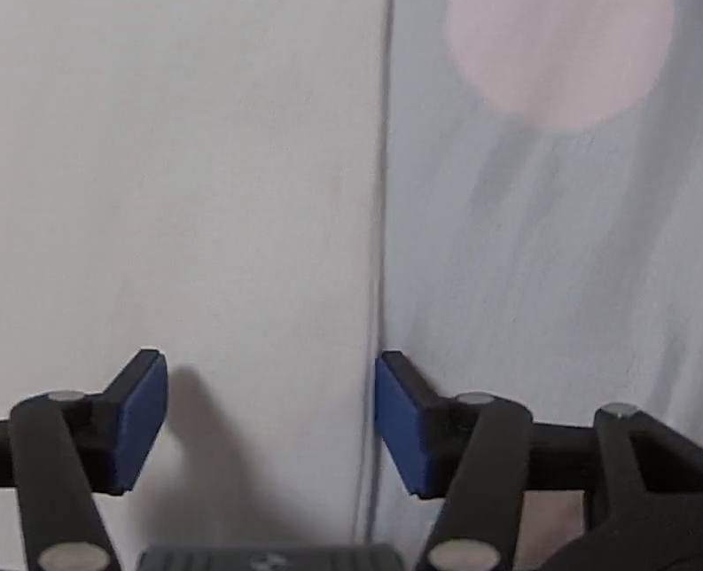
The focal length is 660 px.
The camera is separated from point (494, 151) by 0.176 m.
The camera sees point (319, 193) at a depth of 0.180 m.
The z-distance from the camera to point (581, 228) is 0.170 m.
In camera coordinates, point (557, 314) has a depth of 0.167 m.
The photo places point (366, 336) at a depth of 0.171 m.
The estimated depth of point (267, 379) from the camera is 0.173 m.
